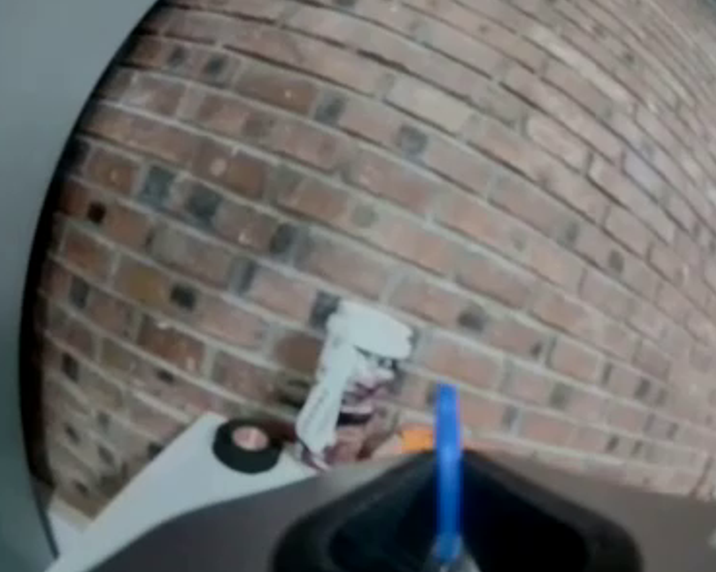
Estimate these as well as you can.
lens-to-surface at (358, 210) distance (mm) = 348
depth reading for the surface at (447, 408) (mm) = 112
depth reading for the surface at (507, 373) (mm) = 346
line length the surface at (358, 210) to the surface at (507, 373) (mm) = 288
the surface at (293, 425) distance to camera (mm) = 358
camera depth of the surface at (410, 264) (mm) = 347
